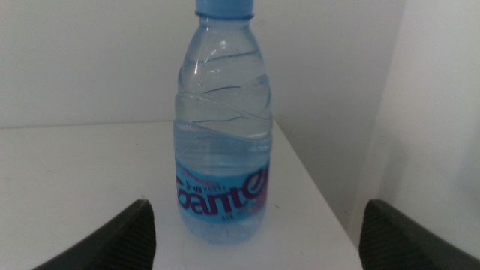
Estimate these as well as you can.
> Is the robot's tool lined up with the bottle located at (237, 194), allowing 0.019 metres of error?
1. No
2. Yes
1
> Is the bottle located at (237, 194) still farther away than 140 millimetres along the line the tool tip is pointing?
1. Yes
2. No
2
